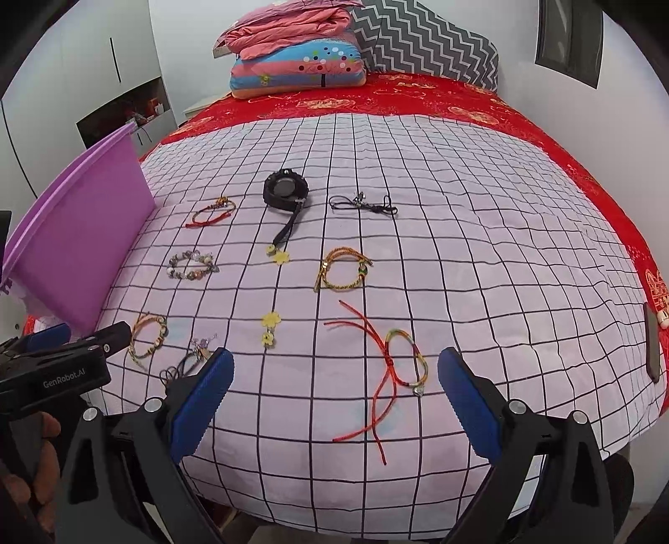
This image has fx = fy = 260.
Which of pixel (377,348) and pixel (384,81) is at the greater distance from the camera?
I think pixel (384,81).
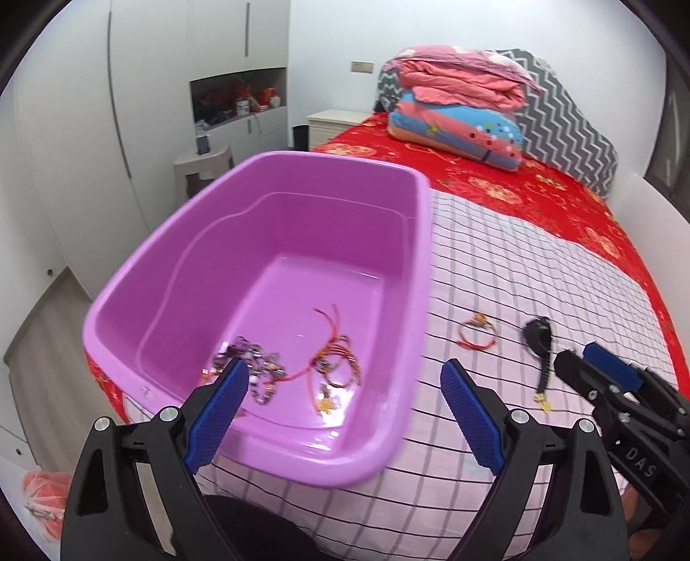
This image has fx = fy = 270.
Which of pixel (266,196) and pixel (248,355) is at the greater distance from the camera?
I think pixel (266,196).
